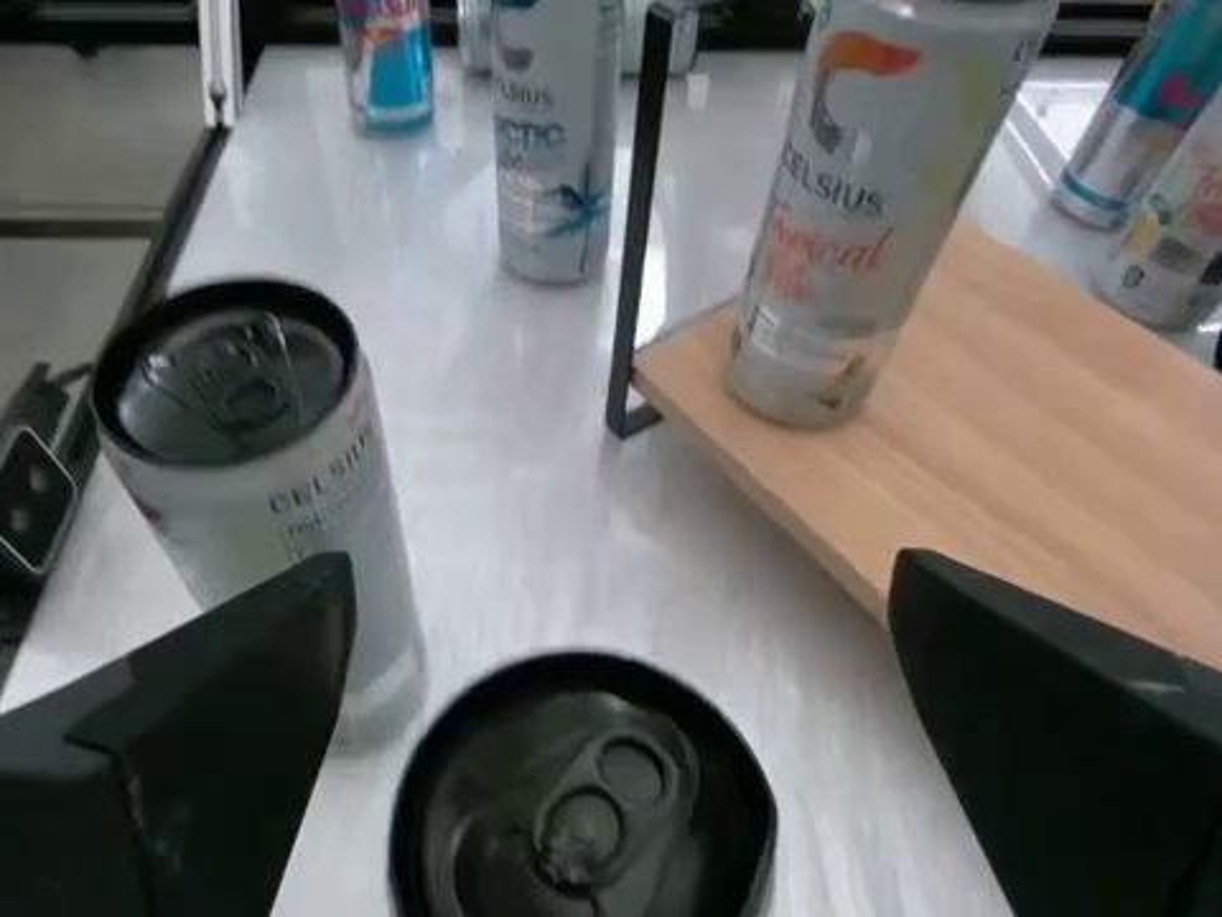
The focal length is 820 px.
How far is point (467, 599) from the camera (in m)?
0.311
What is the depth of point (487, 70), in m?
0.554
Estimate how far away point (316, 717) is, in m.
0.091
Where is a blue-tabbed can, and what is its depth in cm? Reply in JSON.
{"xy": [388, 64], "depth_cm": 47.2}
